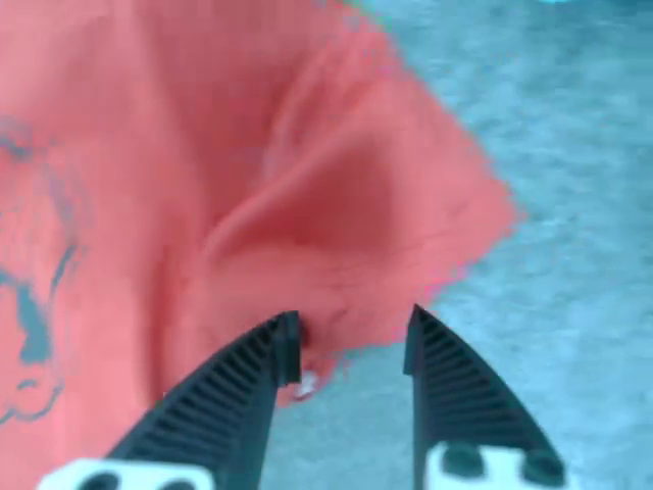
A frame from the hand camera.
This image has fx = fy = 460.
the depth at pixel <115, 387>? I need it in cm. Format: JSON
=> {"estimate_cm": 18.1}
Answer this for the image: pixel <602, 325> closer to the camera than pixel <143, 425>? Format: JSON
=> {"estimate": false}
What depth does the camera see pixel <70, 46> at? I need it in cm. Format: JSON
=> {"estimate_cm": 16.9}
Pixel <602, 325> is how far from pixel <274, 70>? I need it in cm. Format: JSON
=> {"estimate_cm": 14.7}
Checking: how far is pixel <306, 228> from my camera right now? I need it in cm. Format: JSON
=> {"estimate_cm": 16.9}
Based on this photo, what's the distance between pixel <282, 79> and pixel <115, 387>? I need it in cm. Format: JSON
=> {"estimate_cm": 13.4}
